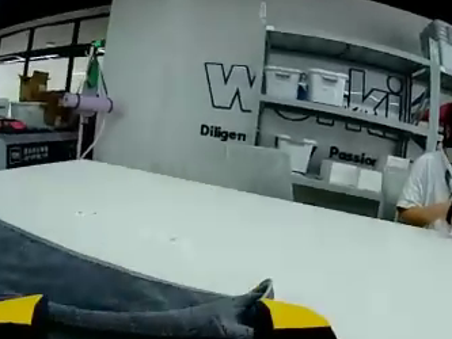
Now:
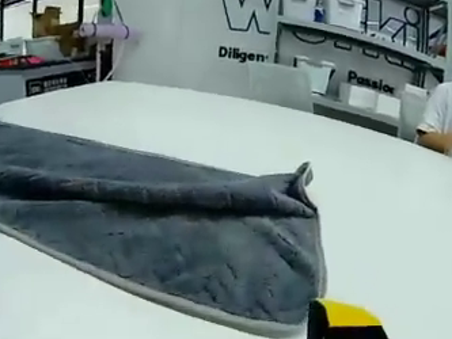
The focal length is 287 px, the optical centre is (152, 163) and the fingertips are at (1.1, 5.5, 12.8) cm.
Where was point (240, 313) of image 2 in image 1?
out of view
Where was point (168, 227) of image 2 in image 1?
out of view
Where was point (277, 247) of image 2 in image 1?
out of view
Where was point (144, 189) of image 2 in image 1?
[79, 315]
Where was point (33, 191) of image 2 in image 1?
out of view
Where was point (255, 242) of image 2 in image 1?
out of view
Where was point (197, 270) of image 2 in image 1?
out of view
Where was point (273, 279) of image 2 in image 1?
out of view
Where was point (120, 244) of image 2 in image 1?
out of view
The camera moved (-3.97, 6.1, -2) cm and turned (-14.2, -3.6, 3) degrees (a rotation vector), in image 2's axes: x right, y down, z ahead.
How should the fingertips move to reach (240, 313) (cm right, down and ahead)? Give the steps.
Same point in image 1: out of view, so can't triangulate
Depth ~ 19.1 cm
Right of the camera ~ 6.8 cm
Down from the camera ~ 11.6 cm
Offset = (right, down, depth) - fingertips = (6.8, 11.6, 19.1) - (1.1, 5.5, 12.8) = (5.7, 6.1, 6.3) cm
Would closing now pinch that exact spot? no
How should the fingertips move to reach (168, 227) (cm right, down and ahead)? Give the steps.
Same point in image 1: out of view, so can't triangulate
Depth ~ 28.7 cm
Right of the camera = (x - centre x) * depth / focal length = (168 - 152) * 28.7 / 287 = 1.6 cm
Down from the camera = (y - centre y) * depth / focal length = (227 - 163) * 28.7 / 287 = 6.4 cm
Offset = (right, down, depth) - fingertips = (1.6, 6.4, 28.7) - (1.1, 5.5, 12.8) = (0.5, 0.9, 15.9) cm
Would closing now pinch that exact spot? no
